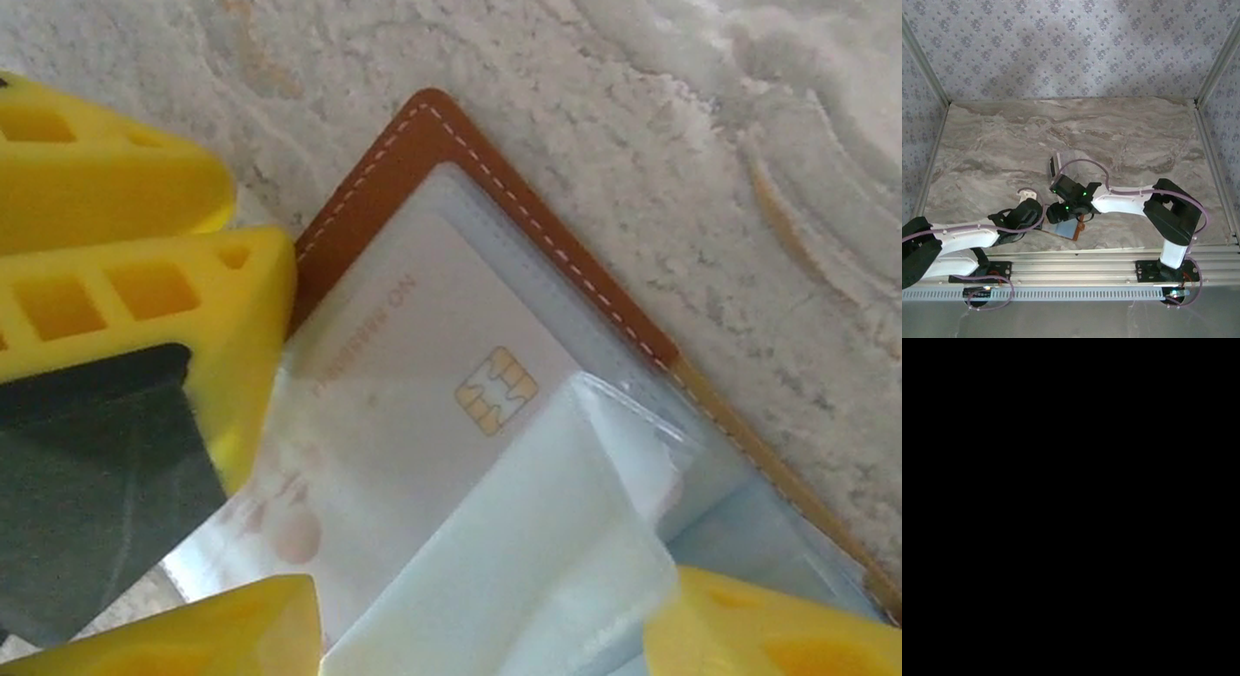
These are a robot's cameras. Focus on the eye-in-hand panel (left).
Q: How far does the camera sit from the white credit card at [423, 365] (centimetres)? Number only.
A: 10.4
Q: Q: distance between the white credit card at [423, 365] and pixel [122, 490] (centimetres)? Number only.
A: 4.4
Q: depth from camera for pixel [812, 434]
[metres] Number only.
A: 0.092
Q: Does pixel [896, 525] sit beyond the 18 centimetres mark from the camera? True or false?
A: false
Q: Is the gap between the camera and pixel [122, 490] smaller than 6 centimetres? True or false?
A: false
